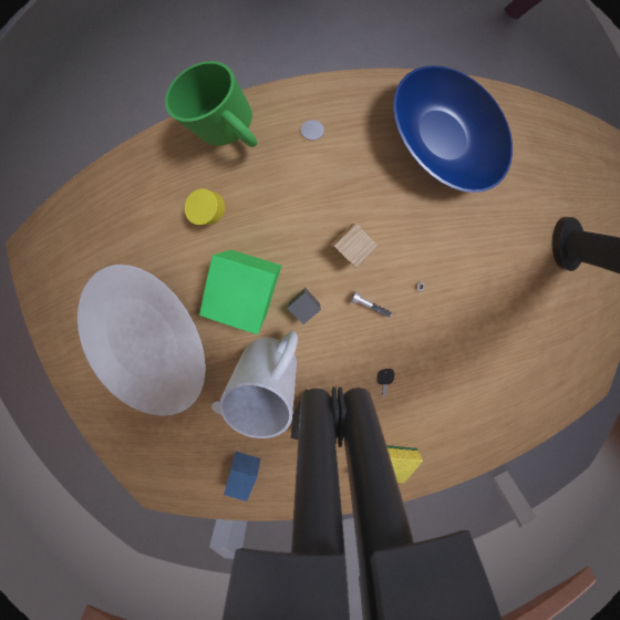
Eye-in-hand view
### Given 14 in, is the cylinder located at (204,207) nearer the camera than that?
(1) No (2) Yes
2

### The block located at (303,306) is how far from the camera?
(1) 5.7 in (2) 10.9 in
2

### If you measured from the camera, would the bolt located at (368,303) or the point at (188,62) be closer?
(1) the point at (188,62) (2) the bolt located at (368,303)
2

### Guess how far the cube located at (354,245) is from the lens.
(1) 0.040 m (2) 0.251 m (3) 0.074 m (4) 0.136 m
2

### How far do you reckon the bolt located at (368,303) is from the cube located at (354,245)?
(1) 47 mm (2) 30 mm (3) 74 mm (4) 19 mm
3

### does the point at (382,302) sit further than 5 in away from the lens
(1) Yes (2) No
1

